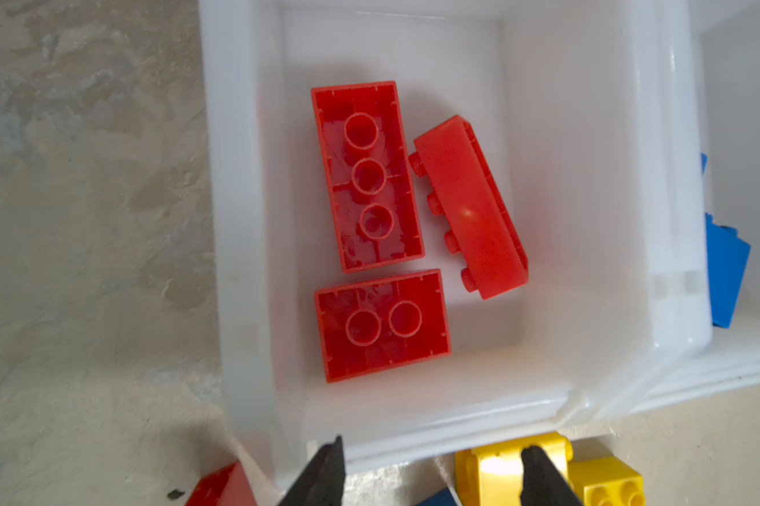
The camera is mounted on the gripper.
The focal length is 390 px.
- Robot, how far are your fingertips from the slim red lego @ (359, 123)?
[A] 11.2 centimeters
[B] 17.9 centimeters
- A
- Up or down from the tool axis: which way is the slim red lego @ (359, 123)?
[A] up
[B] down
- A
